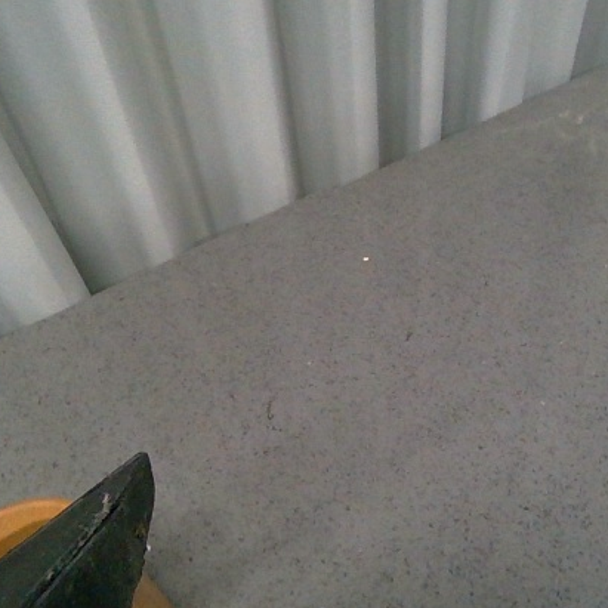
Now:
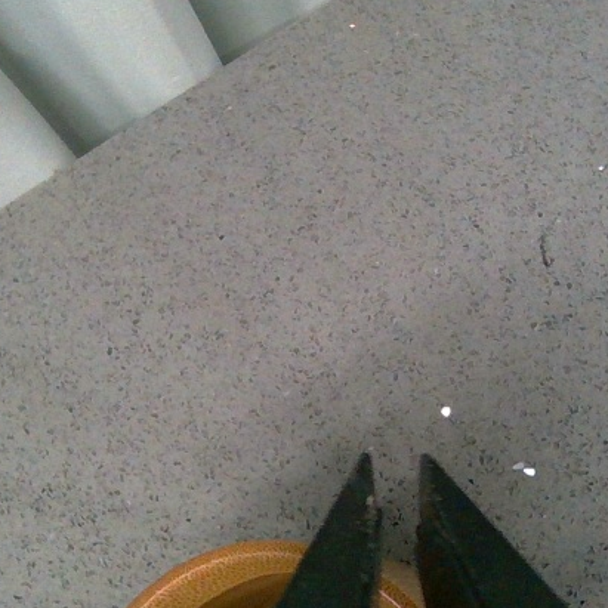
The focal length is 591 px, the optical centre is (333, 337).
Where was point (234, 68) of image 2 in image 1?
[96, 298]
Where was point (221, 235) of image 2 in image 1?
[68, 402]
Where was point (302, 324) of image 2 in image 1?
[113, 456]
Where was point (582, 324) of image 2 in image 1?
[284, 452]
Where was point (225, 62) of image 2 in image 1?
[92, 294]
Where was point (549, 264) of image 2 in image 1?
[271, 417]
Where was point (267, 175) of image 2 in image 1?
[106, 365]
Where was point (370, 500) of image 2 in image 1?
on the gripper
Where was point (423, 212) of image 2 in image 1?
[201, 388]
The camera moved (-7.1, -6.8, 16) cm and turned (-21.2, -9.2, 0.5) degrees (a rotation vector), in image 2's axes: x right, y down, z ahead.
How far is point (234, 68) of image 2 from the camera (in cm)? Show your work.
Match in image 1: (96, 298)
Lens distortion: small
Corrected for the turn = (96, 298) rotated by (21.2, 9.2, -0.5) degrees = (183, 72)
Disparity in x = 183 - 234 = -51 px
Pixels from centre = 183 - 333 = -150 px
Depth = (focal length * move right - pixels from centre * move ahead) / disparity = (591 * (-7.1) - (-150) * 16) / (-51) = (-4196.1 - (-2400)) / (-51) = -1796.1 / (-51) = 35.2 cm
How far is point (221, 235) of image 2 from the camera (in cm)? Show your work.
Match in image 1: (68, 402)
Lens distortion: small
Corrected for the turn = (68, 402) rotated by (21.2, 9.2, -0.5) degrees = (170, 184)
Disparity in x = 170 - 221 = -51 px
Pixels from centre = 170 - 333 = -163 px
Depth = (focal length * move right - pixels from centre * move ahead) / disparity = (591 * (-7.1) - (-163) * 16) / (-51) = (-4196.1 - (-2608)) / (-51) = -1588.1 / (-51) = 31.1 cm
